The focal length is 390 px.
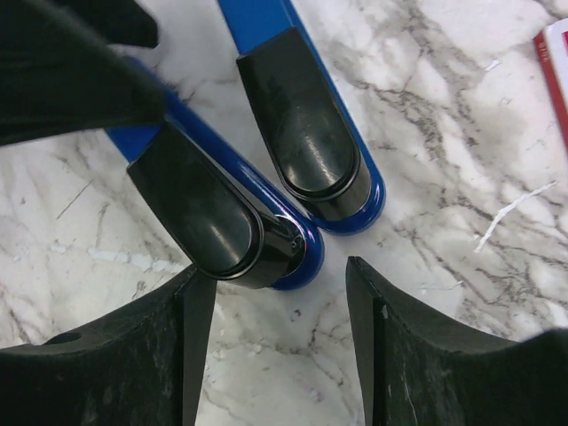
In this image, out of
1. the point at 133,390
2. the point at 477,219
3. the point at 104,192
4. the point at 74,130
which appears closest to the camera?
the point at 133,390

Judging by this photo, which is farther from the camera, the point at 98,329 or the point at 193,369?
the point at 193,369

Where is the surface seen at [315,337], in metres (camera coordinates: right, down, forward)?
(0.015, 0.057, 0.176)

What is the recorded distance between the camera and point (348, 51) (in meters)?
0.18

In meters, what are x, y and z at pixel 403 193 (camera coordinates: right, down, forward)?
(0.053, -0.009, 0.170)

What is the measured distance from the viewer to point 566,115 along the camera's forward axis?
5.79 inches

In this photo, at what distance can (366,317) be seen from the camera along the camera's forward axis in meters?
0.10

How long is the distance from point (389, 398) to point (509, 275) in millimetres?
105

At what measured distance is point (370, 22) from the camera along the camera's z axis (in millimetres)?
179

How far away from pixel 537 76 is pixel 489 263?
3.21 inches

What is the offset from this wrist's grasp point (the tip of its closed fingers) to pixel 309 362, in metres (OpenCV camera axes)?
(0.012, 0.049, 0.027)

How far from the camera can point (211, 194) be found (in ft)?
0.41

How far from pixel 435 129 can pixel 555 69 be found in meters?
0.05

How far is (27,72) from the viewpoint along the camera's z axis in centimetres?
11.4

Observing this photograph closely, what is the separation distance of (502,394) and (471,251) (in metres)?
0.13

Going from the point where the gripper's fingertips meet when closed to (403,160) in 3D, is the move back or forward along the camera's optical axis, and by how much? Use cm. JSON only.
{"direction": "forward", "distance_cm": 2.2}

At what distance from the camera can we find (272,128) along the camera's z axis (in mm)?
127

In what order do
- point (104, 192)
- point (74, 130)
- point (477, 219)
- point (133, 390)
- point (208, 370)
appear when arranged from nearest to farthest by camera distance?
point (133, 390) → point (74, 130) → point (477, 219) → point (208, 370) → point (104, 192)

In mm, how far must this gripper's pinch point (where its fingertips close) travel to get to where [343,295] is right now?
41

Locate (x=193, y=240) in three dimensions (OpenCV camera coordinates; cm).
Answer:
(-2.9, 0.9, 12.3)

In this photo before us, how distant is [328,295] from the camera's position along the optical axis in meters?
0.18

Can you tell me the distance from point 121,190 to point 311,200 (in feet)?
0.43

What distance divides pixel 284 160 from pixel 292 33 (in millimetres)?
46

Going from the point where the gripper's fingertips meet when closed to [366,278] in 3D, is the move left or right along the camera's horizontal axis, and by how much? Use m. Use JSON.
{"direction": "right", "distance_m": 0.025}

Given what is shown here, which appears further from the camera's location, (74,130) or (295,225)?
(295,225)

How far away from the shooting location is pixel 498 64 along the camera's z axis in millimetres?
163

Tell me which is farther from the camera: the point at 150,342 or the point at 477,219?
the point at 477,219
